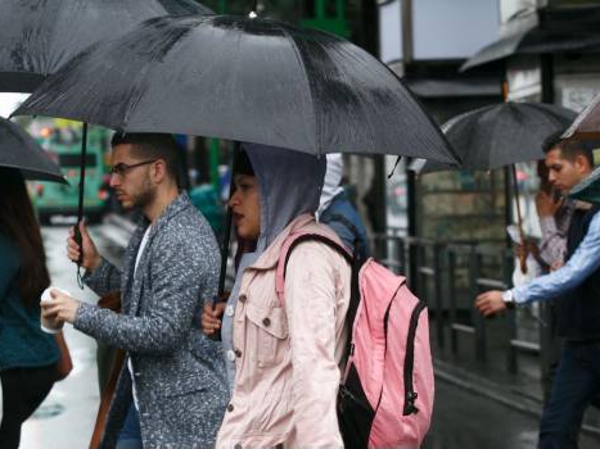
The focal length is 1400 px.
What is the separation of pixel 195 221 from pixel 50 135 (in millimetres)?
41335

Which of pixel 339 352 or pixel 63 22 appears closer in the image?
pixel 339 352

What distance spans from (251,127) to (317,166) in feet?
0.97

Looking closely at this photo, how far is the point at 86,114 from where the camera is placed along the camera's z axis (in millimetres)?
3973

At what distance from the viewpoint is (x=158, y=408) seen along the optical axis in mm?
4213

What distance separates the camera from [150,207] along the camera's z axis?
442cm

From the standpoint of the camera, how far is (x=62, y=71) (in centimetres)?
431

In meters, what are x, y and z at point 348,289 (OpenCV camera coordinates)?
(0.13, 0.17, 3.64)

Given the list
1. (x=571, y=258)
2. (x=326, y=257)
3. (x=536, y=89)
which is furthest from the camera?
(x=536, y=89)

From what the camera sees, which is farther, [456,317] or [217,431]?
[456,317]

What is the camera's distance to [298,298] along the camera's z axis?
3.55 metres

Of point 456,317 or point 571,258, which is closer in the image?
point 571,258

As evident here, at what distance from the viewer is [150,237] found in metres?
4.30

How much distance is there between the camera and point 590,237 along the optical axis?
19.9 ft

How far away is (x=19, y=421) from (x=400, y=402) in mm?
2325

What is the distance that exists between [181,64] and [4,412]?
6.59 feet

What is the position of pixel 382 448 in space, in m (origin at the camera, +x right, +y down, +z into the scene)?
(0.21, 0.57, 3.55)

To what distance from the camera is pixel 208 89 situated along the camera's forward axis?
3839 millimetres

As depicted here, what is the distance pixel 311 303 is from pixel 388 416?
345 mm

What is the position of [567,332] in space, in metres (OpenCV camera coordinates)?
(1.19, 0.48, 6.24)

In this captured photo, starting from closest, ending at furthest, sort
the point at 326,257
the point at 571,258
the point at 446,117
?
the point at 326,257 < the point at 571,258 < the point at 446,117

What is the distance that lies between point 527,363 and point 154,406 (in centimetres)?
865

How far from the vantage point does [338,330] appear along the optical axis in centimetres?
363
